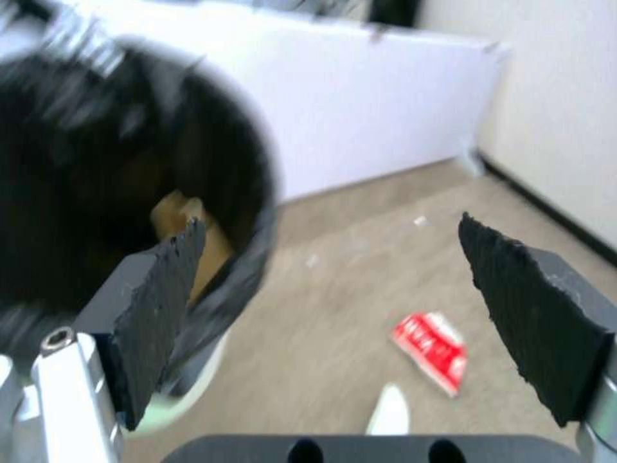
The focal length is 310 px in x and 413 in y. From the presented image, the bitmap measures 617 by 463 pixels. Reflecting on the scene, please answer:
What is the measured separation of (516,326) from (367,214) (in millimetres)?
890

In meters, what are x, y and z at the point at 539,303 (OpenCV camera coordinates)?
(0.063, 0.015, 0.086)

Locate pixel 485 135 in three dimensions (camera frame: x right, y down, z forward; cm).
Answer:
(79.9, -32.6, 141.2)

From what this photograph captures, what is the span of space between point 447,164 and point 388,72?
1.715 ft

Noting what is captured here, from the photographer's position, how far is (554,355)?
8.1 cm

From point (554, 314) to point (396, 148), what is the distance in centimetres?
110.8

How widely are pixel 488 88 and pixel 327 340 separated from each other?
1.092 metres

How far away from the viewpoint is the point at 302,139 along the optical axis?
2.923 ft

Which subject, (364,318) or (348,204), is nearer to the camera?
(364,318)

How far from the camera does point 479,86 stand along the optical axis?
4.027 ft

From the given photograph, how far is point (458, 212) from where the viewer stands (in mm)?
1101

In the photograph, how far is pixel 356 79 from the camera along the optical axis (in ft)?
2.925

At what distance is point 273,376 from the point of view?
594 millimetres

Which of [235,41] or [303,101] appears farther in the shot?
[303,101]

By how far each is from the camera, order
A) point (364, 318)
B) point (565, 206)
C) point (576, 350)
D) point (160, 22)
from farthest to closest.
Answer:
point (565, 206), point (364, 318), point (160, 22), point (576, 350)

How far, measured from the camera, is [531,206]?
1.247 m

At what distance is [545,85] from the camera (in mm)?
1309

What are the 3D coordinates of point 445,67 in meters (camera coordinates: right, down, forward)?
(0.463, -0.421, 1.064)

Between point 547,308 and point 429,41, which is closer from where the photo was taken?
point 547,308

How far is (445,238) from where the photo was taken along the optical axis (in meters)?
0.987

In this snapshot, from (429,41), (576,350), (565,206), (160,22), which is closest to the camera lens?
(576,350)

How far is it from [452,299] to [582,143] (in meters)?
0.901

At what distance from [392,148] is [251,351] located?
0.764 metres
